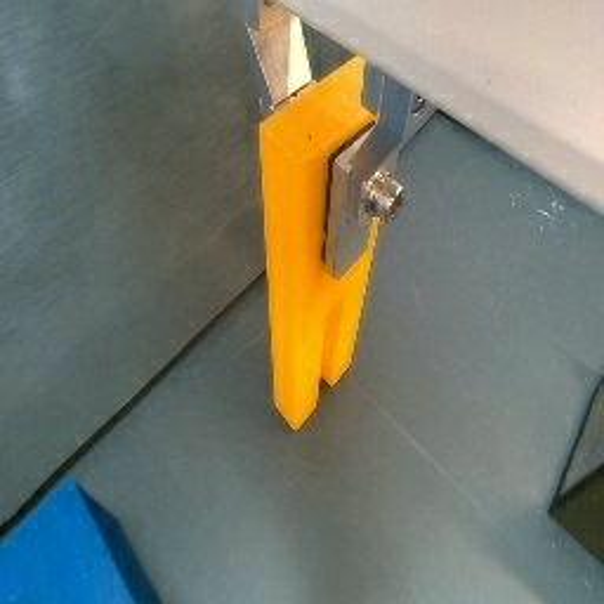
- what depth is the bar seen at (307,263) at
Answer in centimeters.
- About 13.7 centimeters from the camera.
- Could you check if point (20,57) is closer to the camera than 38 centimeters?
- Yes.
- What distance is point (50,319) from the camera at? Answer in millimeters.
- Roughly 210 millimeters.
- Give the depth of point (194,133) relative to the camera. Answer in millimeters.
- 253 millimeters, roughly.
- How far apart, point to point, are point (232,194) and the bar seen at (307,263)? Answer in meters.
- The distance is about 0.149 meters.
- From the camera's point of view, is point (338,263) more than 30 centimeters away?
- No.
